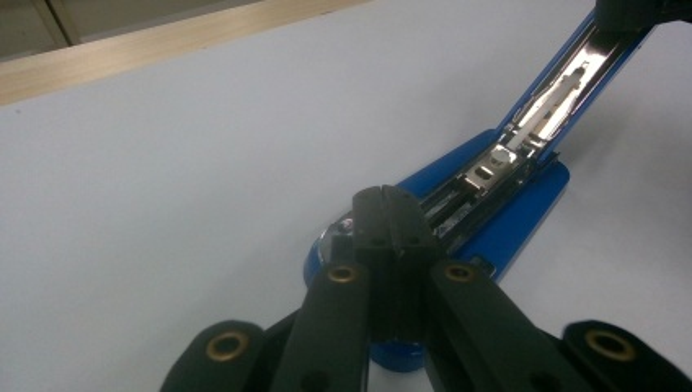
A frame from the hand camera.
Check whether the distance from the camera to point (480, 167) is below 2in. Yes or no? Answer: no
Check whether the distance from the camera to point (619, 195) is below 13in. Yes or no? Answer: yes
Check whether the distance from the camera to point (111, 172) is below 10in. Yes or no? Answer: yes
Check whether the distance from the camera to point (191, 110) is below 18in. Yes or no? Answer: yes
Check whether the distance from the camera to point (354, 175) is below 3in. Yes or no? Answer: no
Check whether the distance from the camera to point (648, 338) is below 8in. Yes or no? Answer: yes
